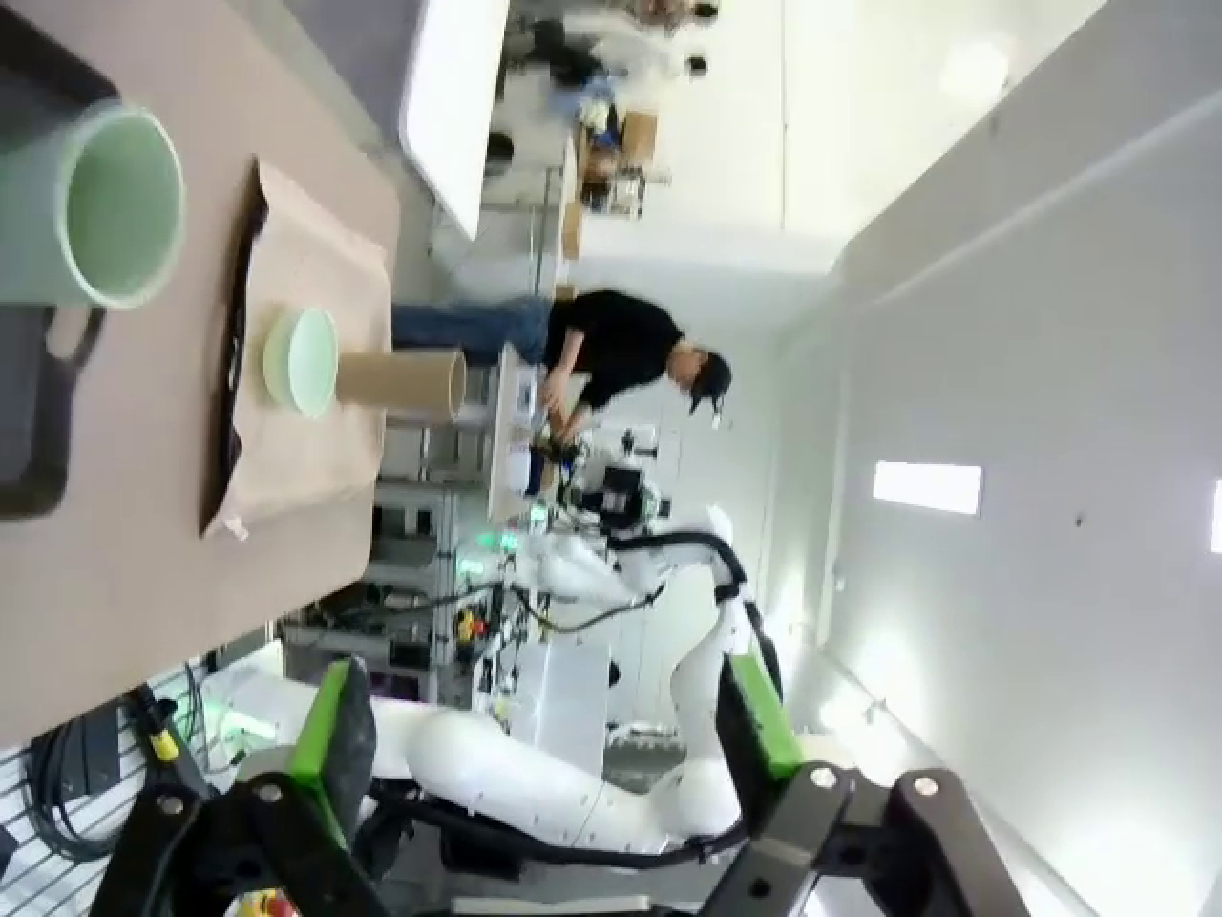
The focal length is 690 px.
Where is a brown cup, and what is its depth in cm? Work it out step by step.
Location: (403, 379)
Edge pixels: (400, 352), (400, 411)
Size in the image = 411 - 352 = 59 px
True size ~ 7.4 cm
Depth = focal length * true size / size in the image = 690 * 7.4 / 59 = 86.5 cm
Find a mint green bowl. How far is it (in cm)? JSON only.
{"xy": [298, 362], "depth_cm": 63.6}
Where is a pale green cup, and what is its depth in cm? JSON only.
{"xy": [96, 201], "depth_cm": 25.5}
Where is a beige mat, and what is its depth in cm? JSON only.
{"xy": [289, 461], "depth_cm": 71.5}
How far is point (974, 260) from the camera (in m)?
2.423
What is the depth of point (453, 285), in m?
4.070
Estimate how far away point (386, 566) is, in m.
2.389
